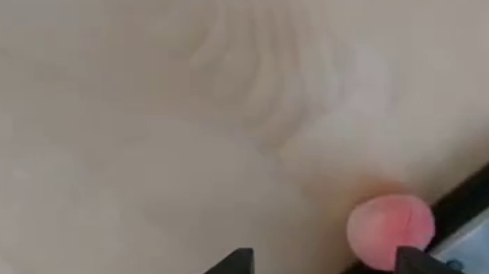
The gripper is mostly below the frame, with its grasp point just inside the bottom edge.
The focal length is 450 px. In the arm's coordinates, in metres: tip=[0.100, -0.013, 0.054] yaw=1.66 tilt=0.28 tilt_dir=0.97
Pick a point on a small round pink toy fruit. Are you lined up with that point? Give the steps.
Small round pink toy fruit: pixel (391, 222)
Spot straight below the gripper: (267, 144)
Gap right in the picture ≈ 0.044 m
Gap up in the picture ≈ -0.026 m
Picture right, in the arm's axes = (cos(yaw), sin(yaw)) = (cos(1.66), sin(1.66)) = (-0.089, 0.996)
Picture up, in the arm's axes = (-sin(yaw), cos(yaw)) = (-0.996, -0.089)
Move = gap right × picture right + gap up × picture up = 0.044 × (-0.089, 0.996) + (-0.026) × (-0.996, -0.089) = (0.022, 0.046) m
Target = tip + move = (0.100, -0.013) + (0.022, 0.046) = (0.122, 0.033) m
Length of the move = √(0.022² + 0.046²) = 0.051 m
Lined up (within 0.02 m)? 0.051 ≥ 0.02, so no
